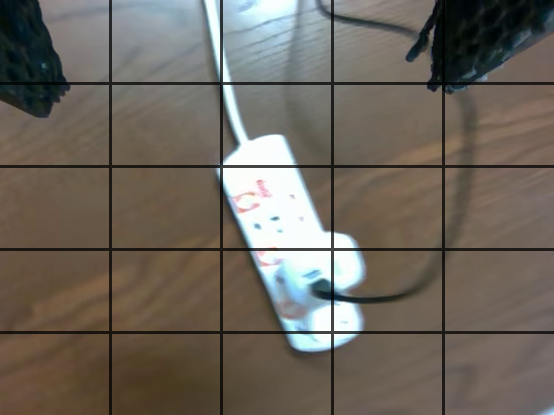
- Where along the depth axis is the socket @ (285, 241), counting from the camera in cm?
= 34.4
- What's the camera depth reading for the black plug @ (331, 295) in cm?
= 31.6
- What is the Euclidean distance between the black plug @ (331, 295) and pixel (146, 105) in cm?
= 23.6
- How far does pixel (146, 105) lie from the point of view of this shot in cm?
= 33.6
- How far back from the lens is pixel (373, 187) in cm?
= 38.6
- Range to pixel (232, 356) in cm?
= 36.9
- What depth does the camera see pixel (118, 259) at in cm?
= 34.2
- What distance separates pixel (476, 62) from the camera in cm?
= 8.1
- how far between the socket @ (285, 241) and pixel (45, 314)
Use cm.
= 23.1
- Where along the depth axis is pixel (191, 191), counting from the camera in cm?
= 35.1
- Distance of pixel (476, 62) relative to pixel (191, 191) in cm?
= 29.7
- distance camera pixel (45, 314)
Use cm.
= 33.2
